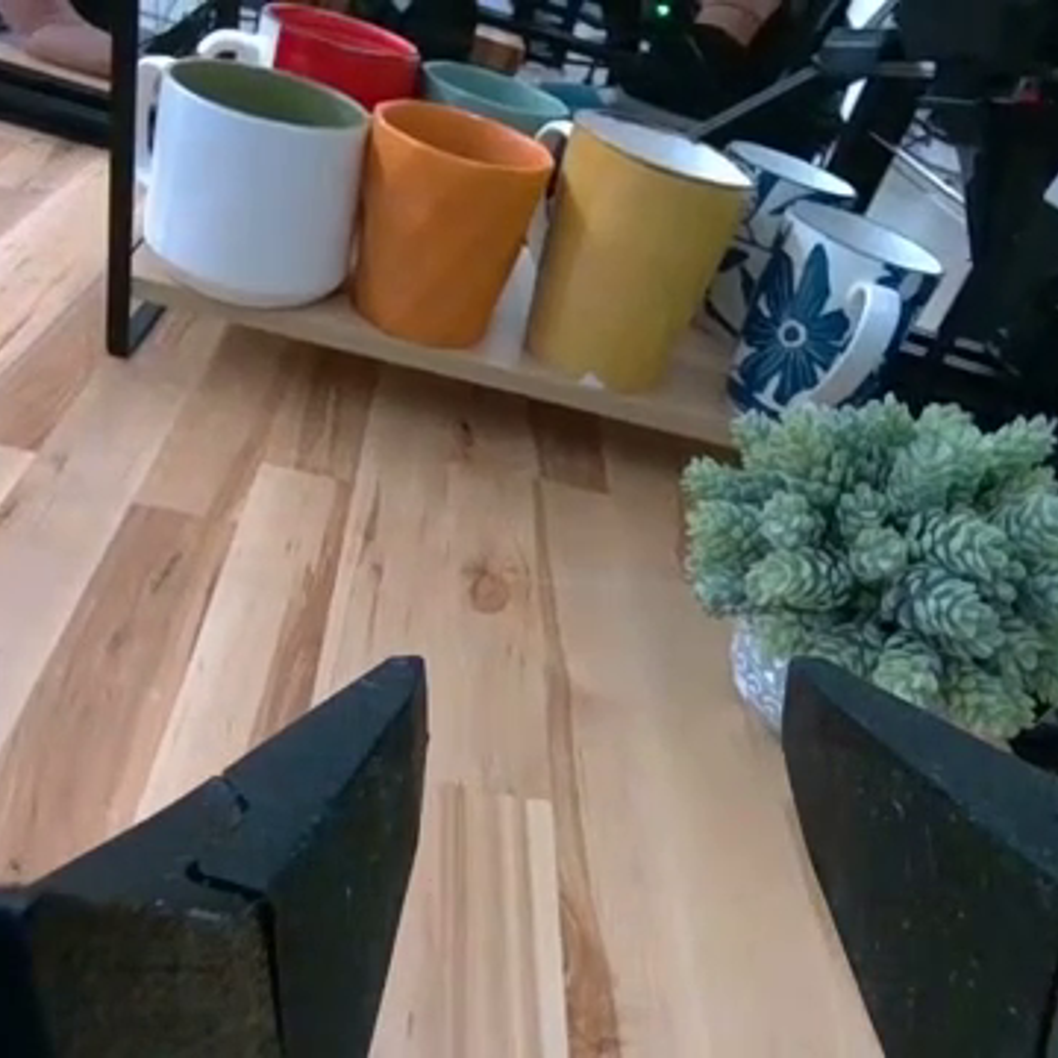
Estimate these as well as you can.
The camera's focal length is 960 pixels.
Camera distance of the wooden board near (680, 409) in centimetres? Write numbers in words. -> fifty-two centimetres
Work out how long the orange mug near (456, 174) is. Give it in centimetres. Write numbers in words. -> twelve centimetres
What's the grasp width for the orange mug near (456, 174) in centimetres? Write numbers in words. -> eight centimetres
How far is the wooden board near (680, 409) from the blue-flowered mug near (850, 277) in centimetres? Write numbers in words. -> eleven centimetres
